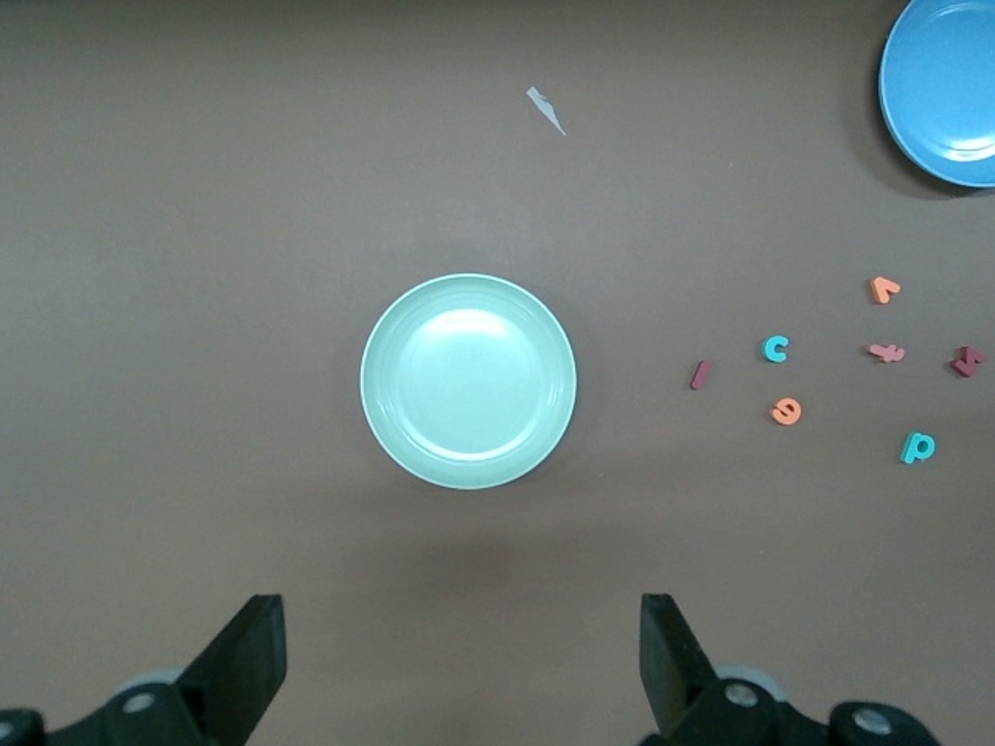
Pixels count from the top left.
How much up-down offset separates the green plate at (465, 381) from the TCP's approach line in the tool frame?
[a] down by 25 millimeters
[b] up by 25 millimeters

[b]

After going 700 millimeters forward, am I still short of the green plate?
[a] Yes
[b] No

[b]

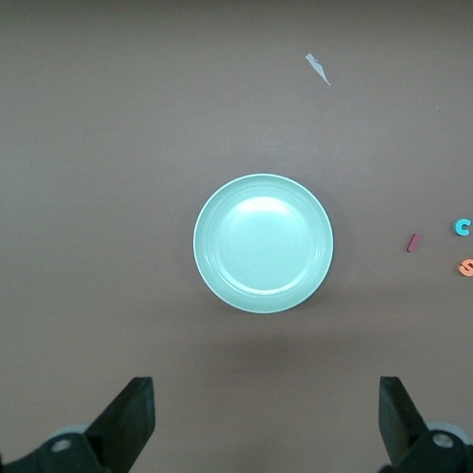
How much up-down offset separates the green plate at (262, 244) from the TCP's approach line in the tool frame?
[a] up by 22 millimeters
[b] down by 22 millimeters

[a]

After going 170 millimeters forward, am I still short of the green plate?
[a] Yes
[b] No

[a]

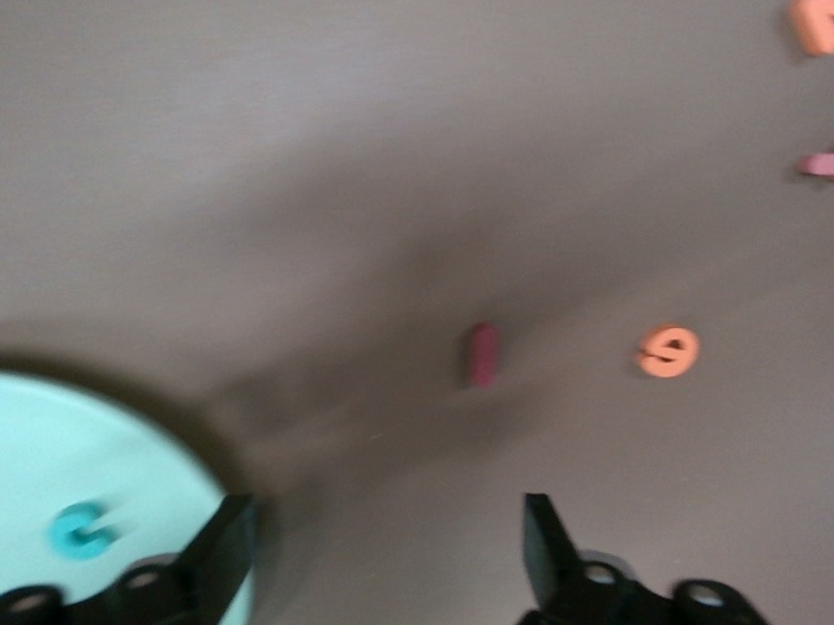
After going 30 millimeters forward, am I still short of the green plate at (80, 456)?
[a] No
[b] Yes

[b]

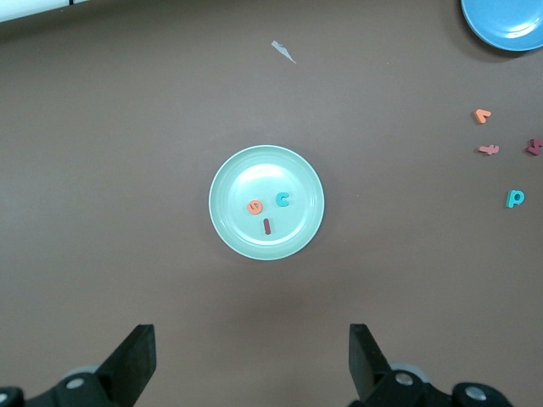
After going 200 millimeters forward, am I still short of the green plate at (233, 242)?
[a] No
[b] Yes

[b]

